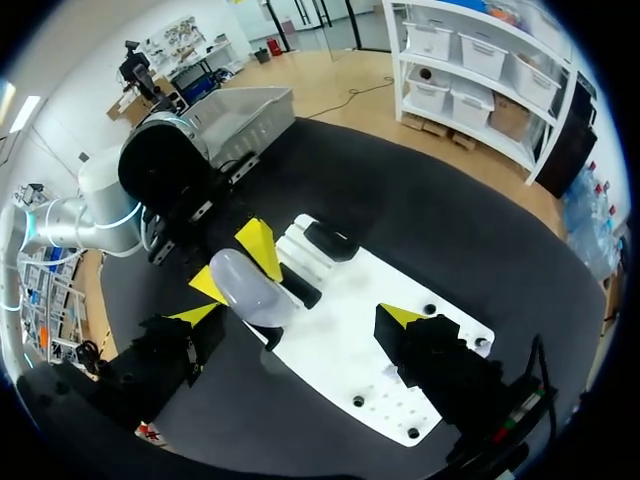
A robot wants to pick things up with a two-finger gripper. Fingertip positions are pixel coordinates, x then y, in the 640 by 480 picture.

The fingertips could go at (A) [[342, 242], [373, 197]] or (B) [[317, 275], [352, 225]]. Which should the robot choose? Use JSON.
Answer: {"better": "B", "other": "finger_hits_object"}

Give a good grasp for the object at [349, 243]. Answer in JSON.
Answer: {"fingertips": [[319, 264], [344, 231]]}

